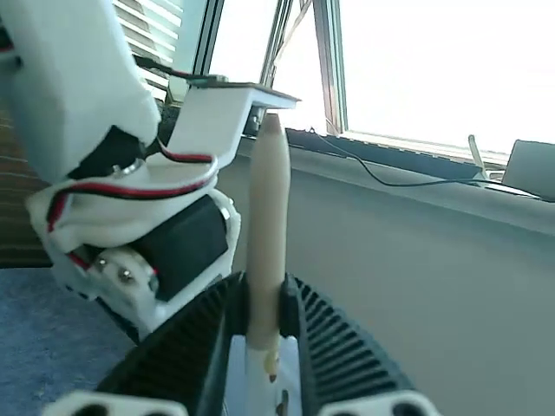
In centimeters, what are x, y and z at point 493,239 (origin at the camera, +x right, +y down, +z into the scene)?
(22.3, 3.4, 42.5)

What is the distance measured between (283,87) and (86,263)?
89.0 centimetres

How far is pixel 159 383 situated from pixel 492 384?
0.454m

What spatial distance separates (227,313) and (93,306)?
498 millimetres

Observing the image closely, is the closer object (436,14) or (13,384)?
(13,384)

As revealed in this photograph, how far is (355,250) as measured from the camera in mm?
537

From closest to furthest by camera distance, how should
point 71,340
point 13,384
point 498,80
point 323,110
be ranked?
1. point 13,384
2. point 71,340
3. point 498,80
4. point 323,110

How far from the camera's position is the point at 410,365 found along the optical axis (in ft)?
1.591

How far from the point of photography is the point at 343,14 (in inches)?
38.84

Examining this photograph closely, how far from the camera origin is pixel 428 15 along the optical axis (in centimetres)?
83.8

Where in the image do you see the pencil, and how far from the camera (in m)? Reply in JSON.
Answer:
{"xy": [266, 208], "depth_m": 0.120}

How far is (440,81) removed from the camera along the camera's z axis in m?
0.868

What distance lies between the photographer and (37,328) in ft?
1.472

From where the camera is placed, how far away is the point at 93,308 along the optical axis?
52.4 centimetres

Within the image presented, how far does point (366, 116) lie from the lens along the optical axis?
1029 mm

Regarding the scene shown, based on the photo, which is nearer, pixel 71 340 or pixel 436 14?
pixel 71 340

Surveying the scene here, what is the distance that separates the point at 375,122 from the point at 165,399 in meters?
1.006

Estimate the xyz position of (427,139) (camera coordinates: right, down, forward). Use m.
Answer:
(0.330, -0.165, 0.927)
